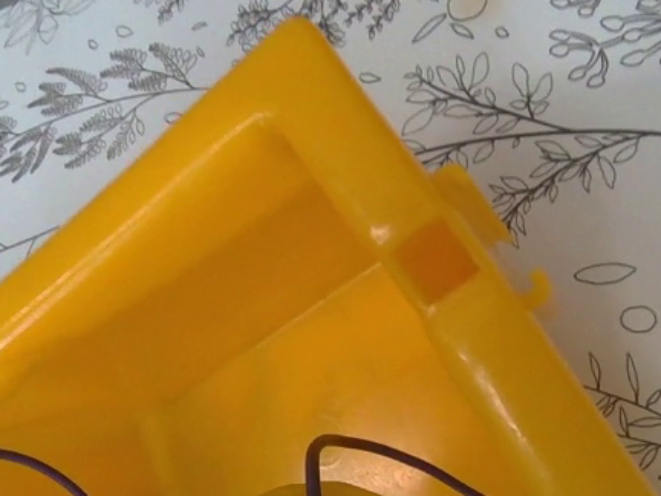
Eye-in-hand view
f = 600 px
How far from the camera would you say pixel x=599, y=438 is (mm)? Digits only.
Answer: 59
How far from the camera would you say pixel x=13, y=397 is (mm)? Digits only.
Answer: 102
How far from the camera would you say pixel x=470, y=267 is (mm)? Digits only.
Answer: 63
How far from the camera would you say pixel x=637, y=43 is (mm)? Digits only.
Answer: 129
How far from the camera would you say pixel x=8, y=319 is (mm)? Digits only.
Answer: 87
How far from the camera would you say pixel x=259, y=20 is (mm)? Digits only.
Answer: 168
